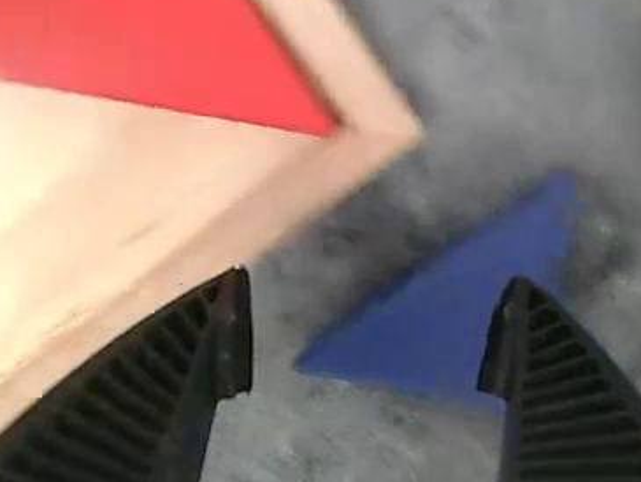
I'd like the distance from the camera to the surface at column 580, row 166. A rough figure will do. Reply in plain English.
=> Seen from the camera, the surface at column 580, row 166 lies at a depth of 162 millimeters.
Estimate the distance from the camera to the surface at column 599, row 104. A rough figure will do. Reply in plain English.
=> In this image, the depth of the surface at column 599, row 104 is roughly 160 millimeters.
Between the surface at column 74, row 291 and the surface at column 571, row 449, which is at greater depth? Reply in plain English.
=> When the surface at column 74, row 291 and the surface at column 571, row 449 are compared by camera distance, the farther is the surface at column 74, row 291.
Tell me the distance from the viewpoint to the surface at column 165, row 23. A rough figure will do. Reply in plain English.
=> In camera coordinates, the surface at column 165, row 23 has a depth of 142 millimeters.
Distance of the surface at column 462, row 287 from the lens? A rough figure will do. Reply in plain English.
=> In this image, the depth of the surface at column 462, row 287 is roughly 156 millimeters.
